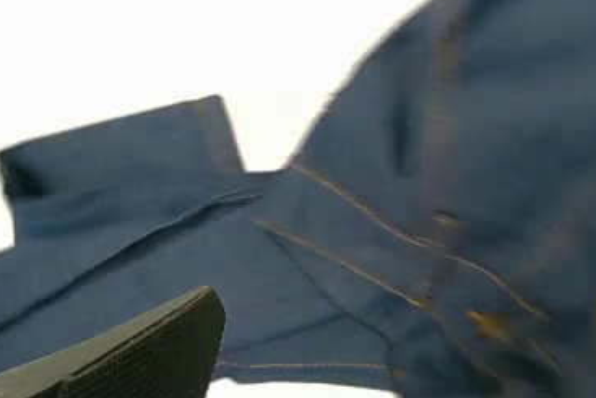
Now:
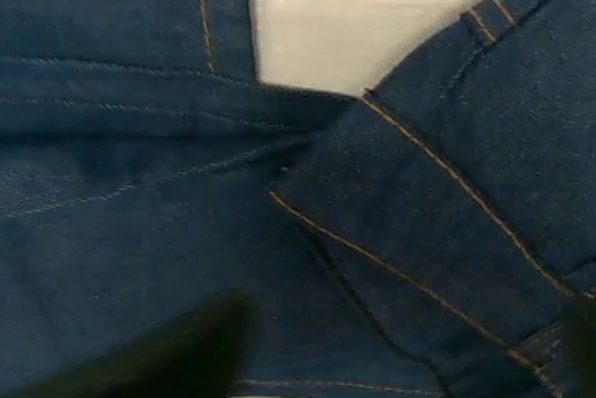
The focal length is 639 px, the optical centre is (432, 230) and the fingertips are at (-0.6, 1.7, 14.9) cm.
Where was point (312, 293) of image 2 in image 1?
[291, 282]
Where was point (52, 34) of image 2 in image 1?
[148, 168]
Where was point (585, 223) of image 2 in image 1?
[392, 189]
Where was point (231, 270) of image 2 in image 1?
[245, 273]
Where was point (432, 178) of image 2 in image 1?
[326, 194]
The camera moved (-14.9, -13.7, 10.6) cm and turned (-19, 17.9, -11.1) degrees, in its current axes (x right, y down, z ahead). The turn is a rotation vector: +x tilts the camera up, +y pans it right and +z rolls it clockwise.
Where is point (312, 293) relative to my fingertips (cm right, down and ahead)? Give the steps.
In image 1: (291, 282)
Lens distortion: small
Corrected for the turn = (291, 282) rotated by (19, -17.9, 11.1) degrees = (60, 2)
Parallax in y = 2 - 293 = -291 px
Pixels from centre = 2 - 230 = -228 px
Depth = (focal length · move down - pixels from centre · move ahead) / parallax = (639 · (-13.7) - (-228) · 10.6) / (-291) = (-8754.3 - (-2416.8)) / (-291) = -6337.5 / (-291) = 21.8 cm
Right of the camera = (x - centre x) · depth / focal length = (312 - 432) · 21.8 / 639 = -4.1 cm
Down from the camera = (y - centre y) · depth / focal length = (293 - 230) · 21.8 / 639 = 2.1 cm
Offset = (right, down, depth) - fingertips = (-4.1, 2.1, 21.8) - (-0.6, 1.7, 14.9) = (-3.5, 0.4, 6.9) cm
Between the fingers? no
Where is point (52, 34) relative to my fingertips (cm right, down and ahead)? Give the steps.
In image 1: (148, 168)
Lens distortion: small
Corrected for the turn = (148, 168) rotated by (19, -17.9, 11.1) degrees = (-152, -210)
Parallax in y = -210 - 34 = -244 px
Pixels from centre = -210 - 230 = -440 px
Depth = (focal length · move down - pixels from centre · move ahead) / parallax = (639 · (-13.7) - (-440) · 10.6) / (-244) = (-8754.3 - (-4664)) / (-244) = -4090.3 / (-244) = 16.8 cm
Right of the camera = (x - centre x) · depth / focal length = (52 - 432) · 16.8 / 639 = -10.0 cm
Down from the camera = (y - centre y) · depth / focal length = (34 - 230) · 16.8 / 639 = -5.2 cm
Offset = (right, down, depth) - fingertips = (-10.0, -5.2, 16.8) - (-0.6, 1.7, 14.9) = (-9.4, -6.9, 1.9) cm
Between the fingers? no
